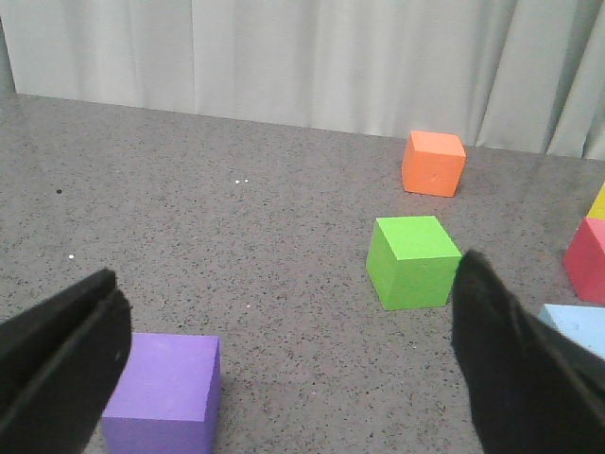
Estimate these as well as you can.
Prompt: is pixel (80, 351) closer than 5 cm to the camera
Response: no

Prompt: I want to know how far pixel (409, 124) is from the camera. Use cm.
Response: 71.7 cm

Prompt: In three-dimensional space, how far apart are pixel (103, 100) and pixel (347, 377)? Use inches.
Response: 23.4 in

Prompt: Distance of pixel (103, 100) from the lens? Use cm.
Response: 73.9 cm

